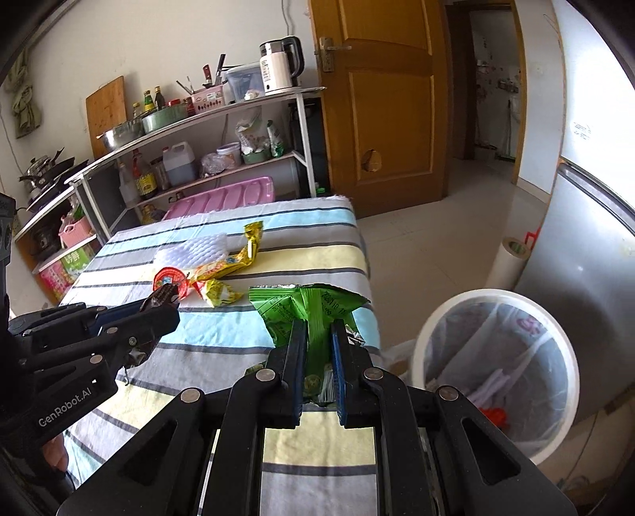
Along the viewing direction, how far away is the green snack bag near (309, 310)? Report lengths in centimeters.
11.5 centimeters

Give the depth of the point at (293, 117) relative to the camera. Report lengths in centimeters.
113.2 centimeters

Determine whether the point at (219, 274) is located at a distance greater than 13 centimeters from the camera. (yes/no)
yes

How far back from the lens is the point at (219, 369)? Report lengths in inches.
7.6 inches

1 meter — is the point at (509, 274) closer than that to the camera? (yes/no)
yes

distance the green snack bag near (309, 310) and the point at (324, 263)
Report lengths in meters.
0.177 meters

